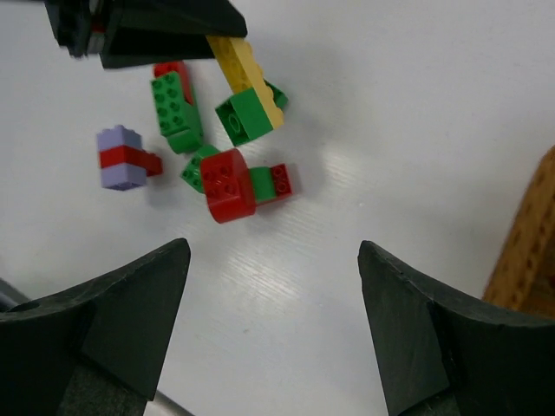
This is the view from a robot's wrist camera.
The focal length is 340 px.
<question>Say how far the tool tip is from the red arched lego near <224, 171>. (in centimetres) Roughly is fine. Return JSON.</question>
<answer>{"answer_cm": 16}</answer>
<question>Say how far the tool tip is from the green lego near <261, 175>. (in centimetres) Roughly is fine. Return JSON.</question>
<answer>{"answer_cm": 19}</answer>
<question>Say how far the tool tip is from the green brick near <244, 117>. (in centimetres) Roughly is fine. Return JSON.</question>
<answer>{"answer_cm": 11}</answer>
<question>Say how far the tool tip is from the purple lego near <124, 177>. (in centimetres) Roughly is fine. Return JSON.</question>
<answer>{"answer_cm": 24}</answer>
